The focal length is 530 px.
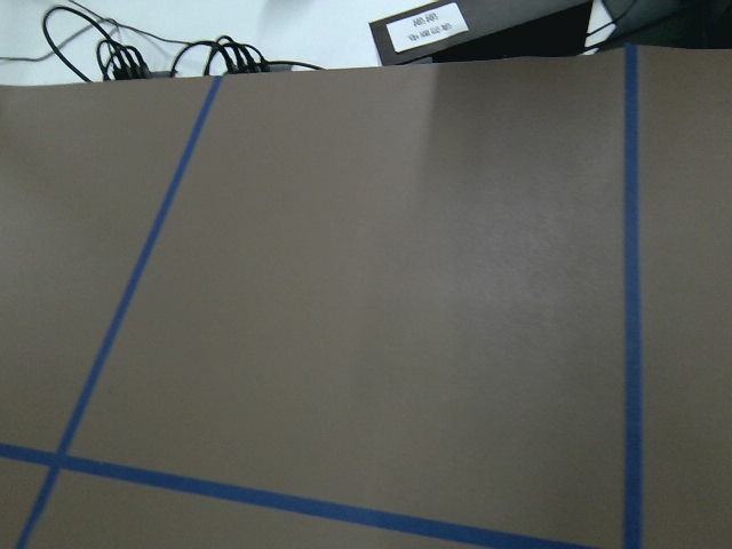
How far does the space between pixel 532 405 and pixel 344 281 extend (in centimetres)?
15.4

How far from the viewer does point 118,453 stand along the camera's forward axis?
0.358m

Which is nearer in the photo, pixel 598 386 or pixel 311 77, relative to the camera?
pixel 598 386

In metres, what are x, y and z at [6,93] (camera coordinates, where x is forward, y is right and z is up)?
(0.509, -0.349, 0.174)

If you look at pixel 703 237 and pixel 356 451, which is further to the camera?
pixel 703 237

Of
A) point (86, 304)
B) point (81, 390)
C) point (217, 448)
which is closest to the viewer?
point (217, 448)

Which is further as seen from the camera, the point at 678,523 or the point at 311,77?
the point at 311,77

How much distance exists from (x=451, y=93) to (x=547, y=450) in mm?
289

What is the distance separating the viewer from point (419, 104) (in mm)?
443

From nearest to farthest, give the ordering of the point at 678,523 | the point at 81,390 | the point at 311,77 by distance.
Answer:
the point at 678,523 → the point at 81,390 → the point at 311,77

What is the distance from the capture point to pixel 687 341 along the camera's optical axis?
1.126ft

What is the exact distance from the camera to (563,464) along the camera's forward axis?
12.74 inches

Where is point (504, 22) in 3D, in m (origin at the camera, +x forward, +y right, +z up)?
(0.467, 0.123, 0.222)

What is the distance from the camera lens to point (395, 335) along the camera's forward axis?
368 millimetres

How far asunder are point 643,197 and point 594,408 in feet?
0.532

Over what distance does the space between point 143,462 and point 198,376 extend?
6.5cm

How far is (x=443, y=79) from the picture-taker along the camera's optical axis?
0.451 meters

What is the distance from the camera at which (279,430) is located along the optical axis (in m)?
0.352

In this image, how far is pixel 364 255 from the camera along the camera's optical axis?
15.55 inches

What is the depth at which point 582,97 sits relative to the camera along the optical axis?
0.426m

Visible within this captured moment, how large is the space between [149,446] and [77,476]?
52 mm

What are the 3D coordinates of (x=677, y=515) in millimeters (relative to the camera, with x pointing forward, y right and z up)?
(306, 181, -141)

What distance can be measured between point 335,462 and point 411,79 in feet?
1.038
